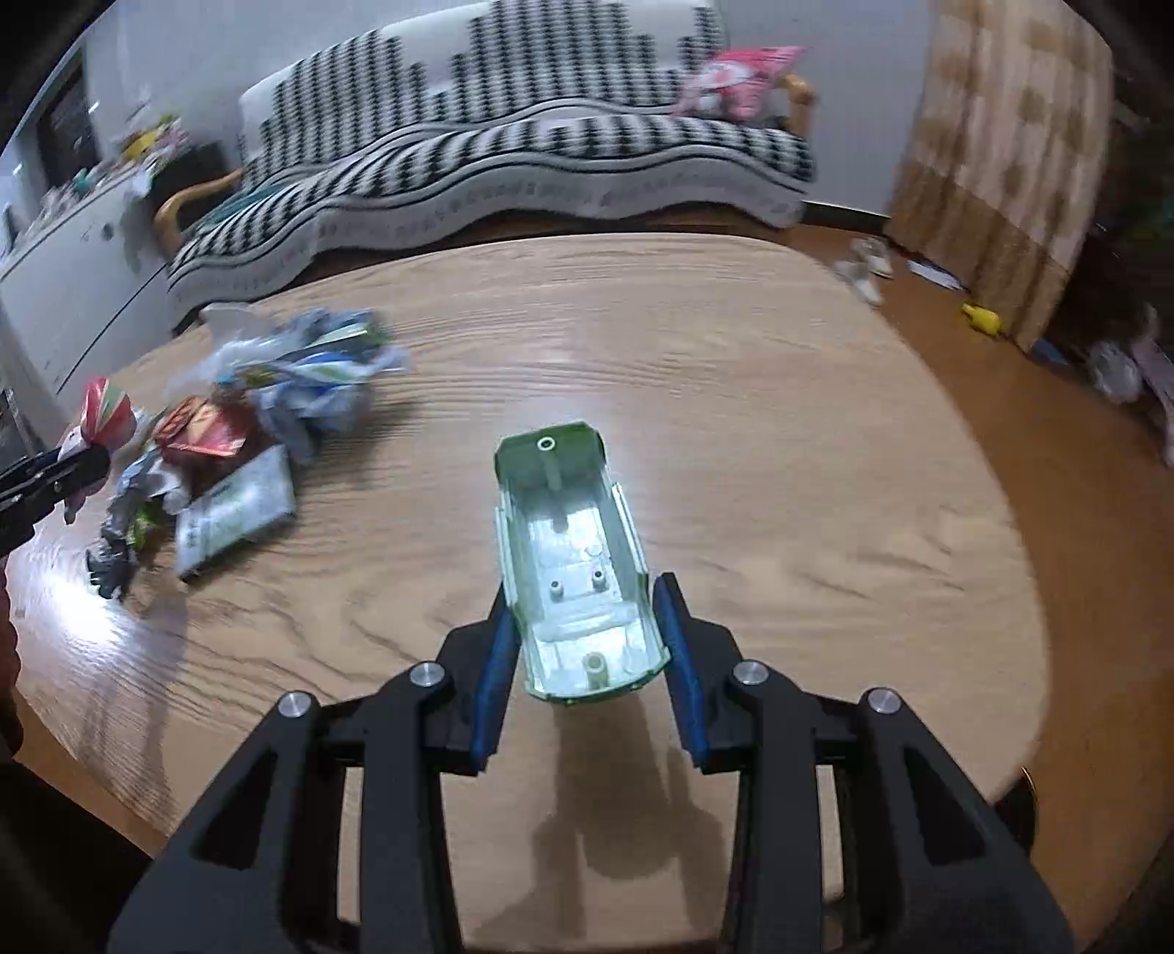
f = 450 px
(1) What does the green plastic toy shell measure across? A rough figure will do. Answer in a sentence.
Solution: Edge to edge, the green plastic toy shell spans 4 cm.
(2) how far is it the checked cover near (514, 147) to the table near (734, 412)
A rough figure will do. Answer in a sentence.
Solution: A straight line from the checked cover to the table would be 80 cm long.
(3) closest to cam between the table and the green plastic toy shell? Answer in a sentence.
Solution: Out of the table and the green plastic toy shell, closest to the camera is the green plastic toy shell.
